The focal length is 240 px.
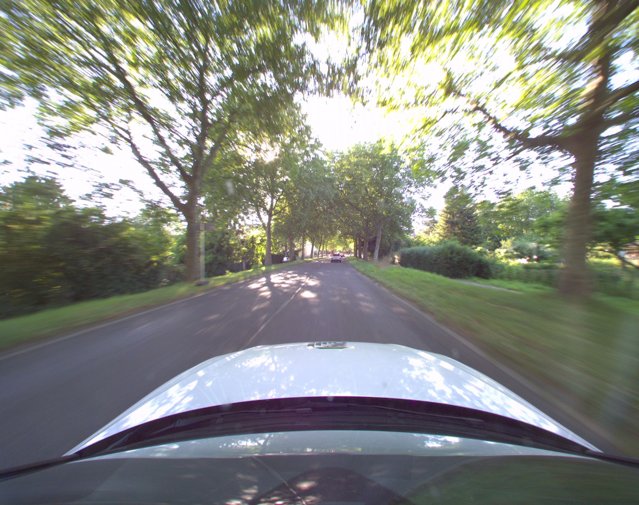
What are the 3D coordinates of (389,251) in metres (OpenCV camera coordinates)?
(13.69, 0.17, 49.66)

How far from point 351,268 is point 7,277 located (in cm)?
2162

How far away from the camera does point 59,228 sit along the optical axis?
10462mm

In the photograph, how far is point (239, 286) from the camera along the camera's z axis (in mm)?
11282

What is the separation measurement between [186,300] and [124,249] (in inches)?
388

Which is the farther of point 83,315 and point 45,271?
point 45,271

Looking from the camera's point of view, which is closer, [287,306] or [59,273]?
[287,306]

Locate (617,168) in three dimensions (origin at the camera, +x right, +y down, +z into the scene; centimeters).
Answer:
(1228, -341, 999)

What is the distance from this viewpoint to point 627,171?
956 cm

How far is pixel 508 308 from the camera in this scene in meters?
5.58

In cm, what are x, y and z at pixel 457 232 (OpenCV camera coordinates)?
(2950, -403, 5266)

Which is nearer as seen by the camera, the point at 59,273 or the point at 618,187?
the point at 618,187

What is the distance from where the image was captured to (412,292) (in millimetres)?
7962

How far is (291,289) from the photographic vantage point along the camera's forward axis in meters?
10.3

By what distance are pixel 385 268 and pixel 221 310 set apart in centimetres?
1446

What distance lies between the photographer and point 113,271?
13.7 meters

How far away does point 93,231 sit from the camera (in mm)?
11316

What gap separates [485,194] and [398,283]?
802cm

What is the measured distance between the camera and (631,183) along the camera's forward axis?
10.2 meters

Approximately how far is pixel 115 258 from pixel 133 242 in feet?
6.39

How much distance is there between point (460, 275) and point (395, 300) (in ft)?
59.5

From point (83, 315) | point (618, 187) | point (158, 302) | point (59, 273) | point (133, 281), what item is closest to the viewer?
point (83, 315)

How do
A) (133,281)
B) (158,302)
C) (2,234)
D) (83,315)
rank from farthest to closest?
(133,281) > (2,234) > (158,302) > (83,315)
